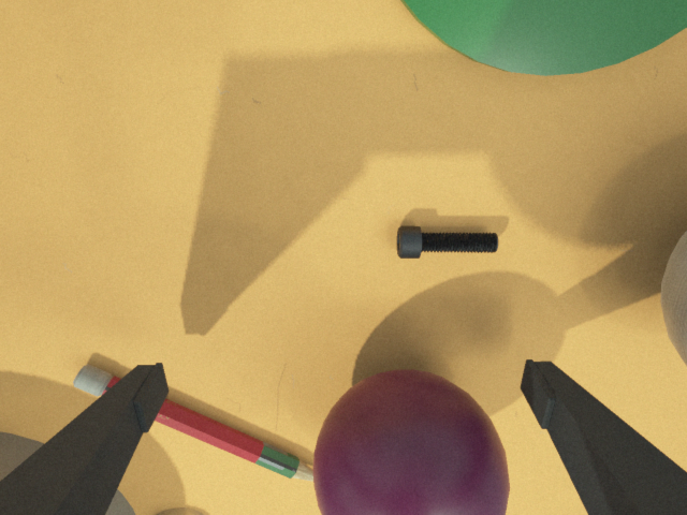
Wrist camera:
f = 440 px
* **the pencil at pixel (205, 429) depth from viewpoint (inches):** 6.0
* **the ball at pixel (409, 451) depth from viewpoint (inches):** 4.2
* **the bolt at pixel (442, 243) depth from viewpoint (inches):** 4.8
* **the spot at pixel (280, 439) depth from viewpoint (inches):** 6.5
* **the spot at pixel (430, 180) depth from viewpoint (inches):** 4.8
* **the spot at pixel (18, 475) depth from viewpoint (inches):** 3.6
